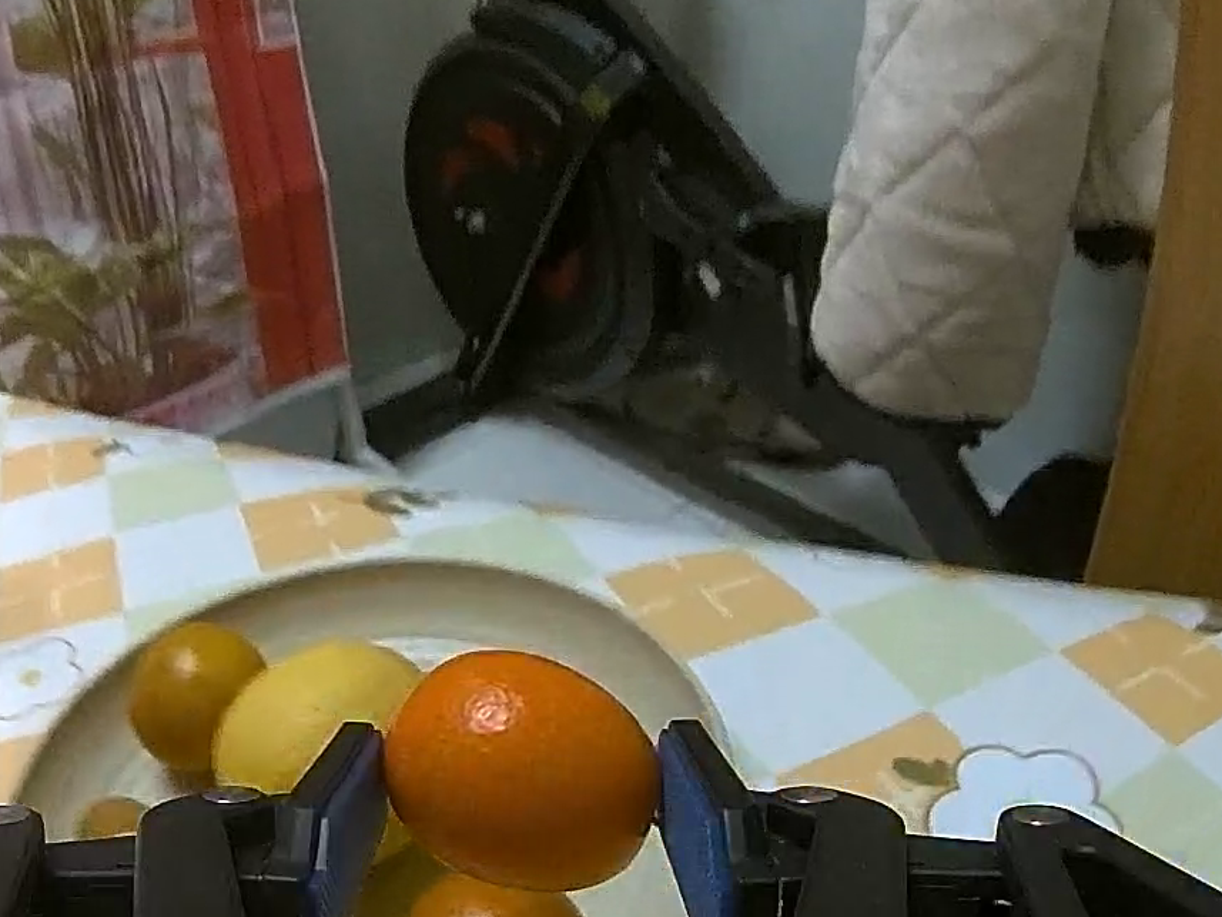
Assuming the lens faces south, is the orange at (518,773) west or east of the small yellow fruit at (194,670)?

west

If someone looked at this image through the back of the sheet, on which side of the orange at (518,773) would they see the small yellow fruit at (194,670), right or left?

right

To get the beige plate at (415,606) more centred, should the arm rotate the camera a bit left?

yes

